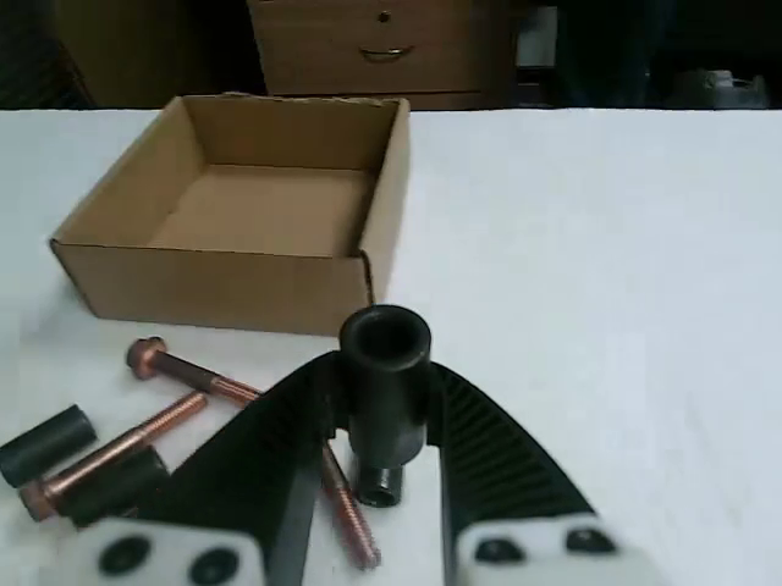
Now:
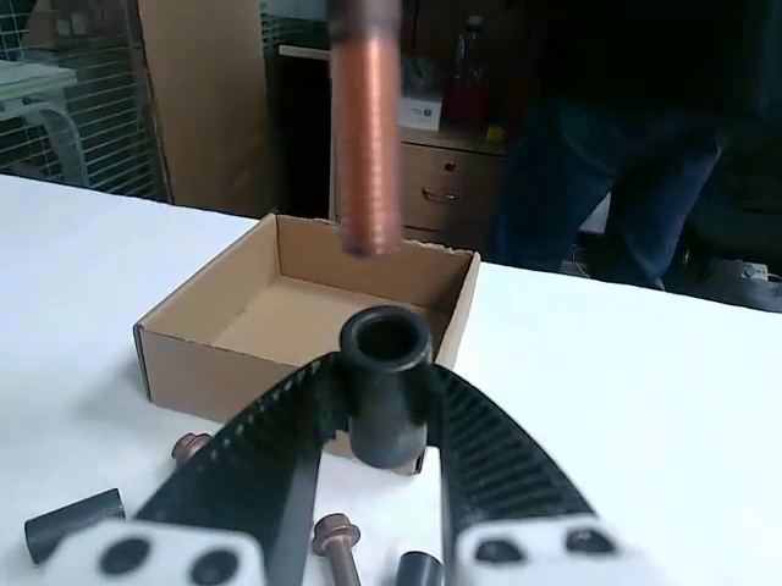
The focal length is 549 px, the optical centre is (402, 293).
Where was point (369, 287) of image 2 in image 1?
[303, 160]
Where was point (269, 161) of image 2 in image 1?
[191, 47]
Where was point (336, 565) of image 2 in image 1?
hidden
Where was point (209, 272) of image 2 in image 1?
[121, 172]
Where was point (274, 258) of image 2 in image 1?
[195, 146]
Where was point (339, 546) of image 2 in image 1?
hidden
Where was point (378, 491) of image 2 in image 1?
hidden
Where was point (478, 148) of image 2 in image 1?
out of view
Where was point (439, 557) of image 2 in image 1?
hidden
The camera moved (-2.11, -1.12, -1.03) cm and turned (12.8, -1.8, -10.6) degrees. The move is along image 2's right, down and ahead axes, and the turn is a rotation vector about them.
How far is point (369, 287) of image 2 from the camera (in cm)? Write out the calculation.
Match in image 1: (303, 160)
Lens distortion: small
Without the rotation = (303, 160) rotated by (-12.8, 1.8, 10.6) degrees = (338, 271)
Shift in x = 338 − 369 = -31 px
Pixels from centre = 338 − 402 = -64 px
Depth = (focal length × move right − pixels from centre × move ahead) ÷ shift = (549 × (-2.11) − (-64) × (-1.03)) ÷ (-31) = (-1158.39 − 65.92) ÷ (-31) = -1224.31 ÷ (-31) = 39.5 cm
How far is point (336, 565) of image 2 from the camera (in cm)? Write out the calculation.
Match in image 1: hidden, so can't triangulate
Estimated depth ≈ 22.1 cm
